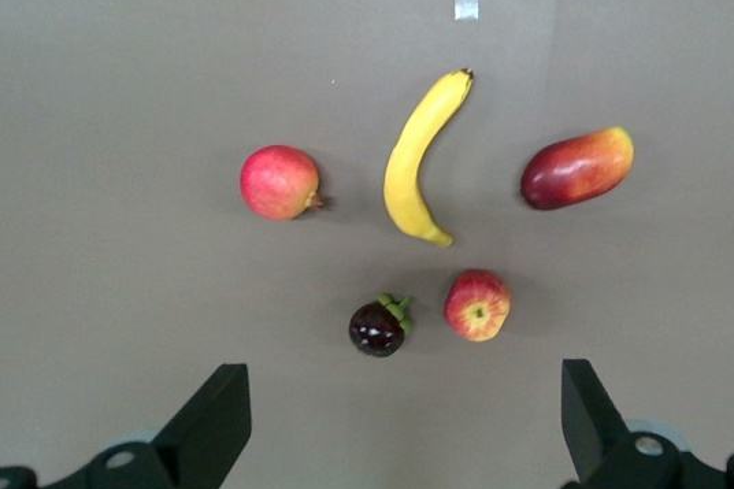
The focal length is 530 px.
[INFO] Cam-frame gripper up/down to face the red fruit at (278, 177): up
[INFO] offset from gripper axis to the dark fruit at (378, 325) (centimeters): 5.8 to the left, then 13.3 down
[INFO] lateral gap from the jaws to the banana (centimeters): 2.9 to the left
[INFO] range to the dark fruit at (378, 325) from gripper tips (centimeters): 41.3
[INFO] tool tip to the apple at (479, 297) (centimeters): 38.3
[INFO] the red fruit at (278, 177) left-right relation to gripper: left
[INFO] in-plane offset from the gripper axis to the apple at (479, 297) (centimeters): 4.8 to the right, then 9.7 down
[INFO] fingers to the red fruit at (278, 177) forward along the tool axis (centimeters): 36.3
